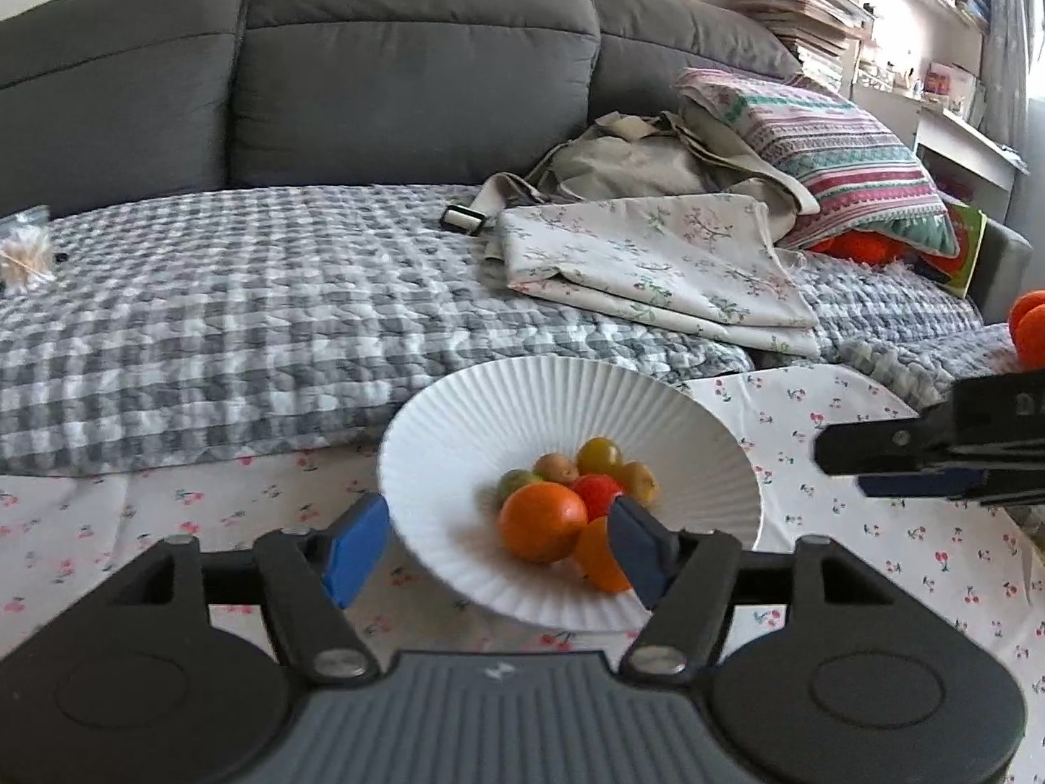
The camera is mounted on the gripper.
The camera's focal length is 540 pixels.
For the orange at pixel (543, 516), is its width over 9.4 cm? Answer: No
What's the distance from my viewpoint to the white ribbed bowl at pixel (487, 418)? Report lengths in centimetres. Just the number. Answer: 34.4
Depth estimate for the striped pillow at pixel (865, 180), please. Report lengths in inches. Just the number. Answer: 21.4
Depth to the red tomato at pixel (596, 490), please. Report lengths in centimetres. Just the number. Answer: 28.3
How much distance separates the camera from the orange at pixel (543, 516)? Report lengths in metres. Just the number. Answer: 0.249
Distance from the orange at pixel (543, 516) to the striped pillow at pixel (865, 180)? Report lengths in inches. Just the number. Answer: 24.7
